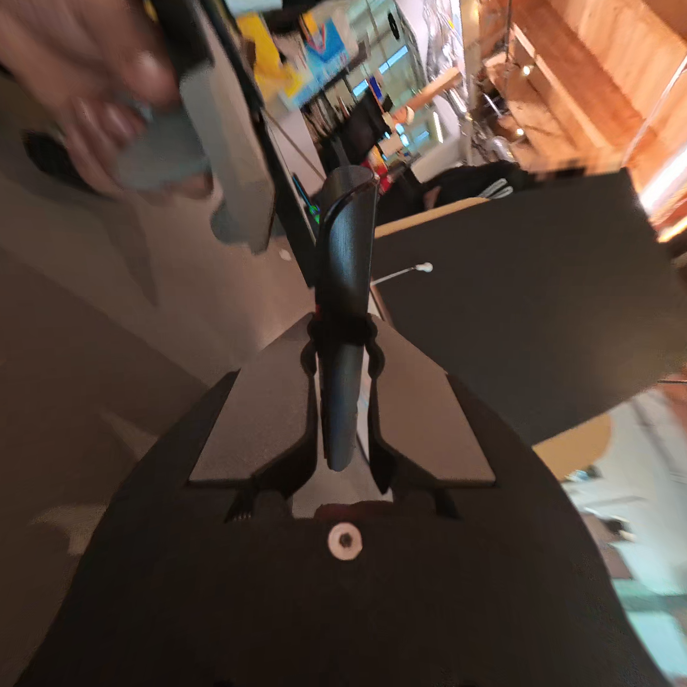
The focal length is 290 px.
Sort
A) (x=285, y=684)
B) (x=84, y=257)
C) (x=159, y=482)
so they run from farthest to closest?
(x=84, y=257) → (x=159, y=482) → (x=285, y=684)

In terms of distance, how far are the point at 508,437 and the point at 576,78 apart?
5445 millimetres

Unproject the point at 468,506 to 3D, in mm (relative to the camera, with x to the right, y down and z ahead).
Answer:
(26, 33, 59)

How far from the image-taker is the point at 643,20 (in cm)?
232.3

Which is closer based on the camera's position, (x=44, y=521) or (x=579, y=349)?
(x=44, y=521)

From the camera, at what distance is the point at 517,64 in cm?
471.9

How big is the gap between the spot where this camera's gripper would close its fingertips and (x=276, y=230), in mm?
79

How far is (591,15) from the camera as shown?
10.504ft

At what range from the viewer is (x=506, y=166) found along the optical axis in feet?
4.330

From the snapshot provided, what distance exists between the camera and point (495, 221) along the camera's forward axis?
0.362 metres

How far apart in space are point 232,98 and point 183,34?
2.4cm

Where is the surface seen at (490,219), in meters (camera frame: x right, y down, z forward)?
(0.184, -0.156, 0.362)

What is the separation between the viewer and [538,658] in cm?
3.8

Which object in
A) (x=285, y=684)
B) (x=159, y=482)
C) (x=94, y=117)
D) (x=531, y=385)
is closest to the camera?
(x=285, y=684)

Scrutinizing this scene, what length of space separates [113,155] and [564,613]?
230 mm

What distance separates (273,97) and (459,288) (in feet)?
2.302

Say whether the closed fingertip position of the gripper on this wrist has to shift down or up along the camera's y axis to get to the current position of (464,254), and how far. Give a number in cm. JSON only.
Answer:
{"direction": "up", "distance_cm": 9.3}

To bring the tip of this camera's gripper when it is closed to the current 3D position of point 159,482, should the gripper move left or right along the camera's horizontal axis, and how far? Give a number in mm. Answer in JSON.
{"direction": "left", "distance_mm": 39}

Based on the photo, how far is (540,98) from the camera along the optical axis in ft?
15.472

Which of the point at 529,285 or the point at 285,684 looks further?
the point at 529,285

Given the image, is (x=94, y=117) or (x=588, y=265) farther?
(x=588, y=265)

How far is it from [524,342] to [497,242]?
12.8cm

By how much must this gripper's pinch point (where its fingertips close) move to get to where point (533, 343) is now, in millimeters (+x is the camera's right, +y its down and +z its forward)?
(223, 14, 184)

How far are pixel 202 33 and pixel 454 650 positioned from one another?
0.173 m

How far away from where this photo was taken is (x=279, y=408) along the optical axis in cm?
8.1

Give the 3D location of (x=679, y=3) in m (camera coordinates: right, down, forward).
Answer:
(2.525, -2.557, 2.167)

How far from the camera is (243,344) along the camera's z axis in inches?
10.06
